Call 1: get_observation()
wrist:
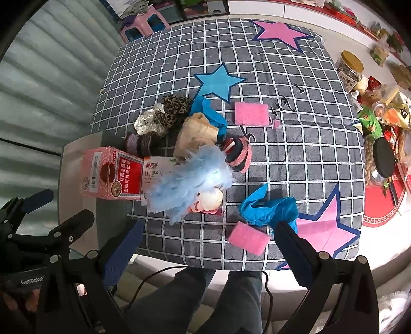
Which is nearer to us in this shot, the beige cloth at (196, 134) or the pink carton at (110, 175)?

The pink carton, by the look of it.

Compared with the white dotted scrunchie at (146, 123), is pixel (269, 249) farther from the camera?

no

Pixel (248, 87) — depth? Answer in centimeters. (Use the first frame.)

32.6 centimeters.

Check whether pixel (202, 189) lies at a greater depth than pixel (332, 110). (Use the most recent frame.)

no

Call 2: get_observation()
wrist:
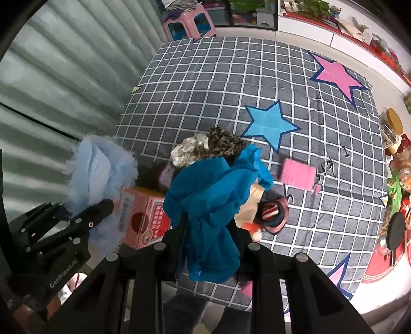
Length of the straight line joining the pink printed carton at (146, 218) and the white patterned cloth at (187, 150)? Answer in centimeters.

About 15.4 centimeters, straight-line.

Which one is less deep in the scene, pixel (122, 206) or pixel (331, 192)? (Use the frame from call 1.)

That would be pixel (331, 192).

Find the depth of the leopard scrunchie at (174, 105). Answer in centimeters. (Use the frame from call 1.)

The depth is 29.7 centimeters.

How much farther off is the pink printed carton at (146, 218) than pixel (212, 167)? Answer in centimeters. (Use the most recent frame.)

Close to 4.9 centimeters.

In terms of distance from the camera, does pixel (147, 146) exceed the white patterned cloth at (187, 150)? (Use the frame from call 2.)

yes

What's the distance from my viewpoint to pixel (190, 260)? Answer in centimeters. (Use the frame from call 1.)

It's roughly 30.0 centimeters from the lens.

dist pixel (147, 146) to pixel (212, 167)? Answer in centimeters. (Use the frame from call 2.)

Estimated: 29.5 centimeters.

